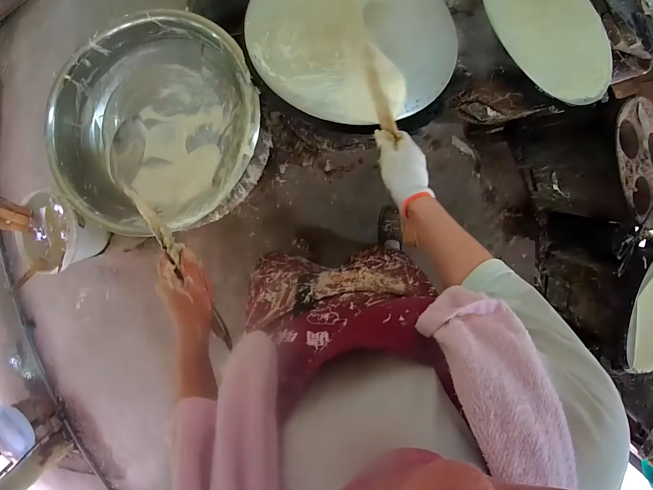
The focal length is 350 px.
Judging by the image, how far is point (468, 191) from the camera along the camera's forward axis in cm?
140.4

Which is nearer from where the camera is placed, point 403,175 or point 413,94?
point 403,175

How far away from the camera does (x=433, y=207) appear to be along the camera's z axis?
462 millimetres

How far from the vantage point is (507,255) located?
4.794ft

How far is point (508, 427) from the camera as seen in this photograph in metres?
0.16

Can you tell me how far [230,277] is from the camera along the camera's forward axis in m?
1.39

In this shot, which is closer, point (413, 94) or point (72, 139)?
point (413, 94)

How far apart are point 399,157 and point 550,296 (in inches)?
39.93

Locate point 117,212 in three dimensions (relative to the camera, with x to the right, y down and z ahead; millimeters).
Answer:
(-477, -77, 694)

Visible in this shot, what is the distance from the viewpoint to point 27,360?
1.43 meters

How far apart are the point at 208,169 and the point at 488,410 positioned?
795 millimetres

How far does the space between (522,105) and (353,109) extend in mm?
536

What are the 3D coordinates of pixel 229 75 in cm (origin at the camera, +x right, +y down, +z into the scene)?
(-23.1, -41.8, 75.8)

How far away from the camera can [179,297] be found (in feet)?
1.26

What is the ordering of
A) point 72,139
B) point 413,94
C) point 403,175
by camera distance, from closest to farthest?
point 403,175 < point 413,94 < point 72,139

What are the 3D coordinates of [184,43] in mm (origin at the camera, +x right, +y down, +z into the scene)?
(-339, -505, 704)

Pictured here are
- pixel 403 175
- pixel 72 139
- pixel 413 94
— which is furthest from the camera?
pixel 72 139

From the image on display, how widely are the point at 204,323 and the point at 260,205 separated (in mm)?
972

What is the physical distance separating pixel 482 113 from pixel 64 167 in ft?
3.79

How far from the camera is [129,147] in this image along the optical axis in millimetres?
388

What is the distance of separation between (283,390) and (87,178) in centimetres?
72.7

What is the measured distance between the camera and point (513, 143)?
111.8 centimetres
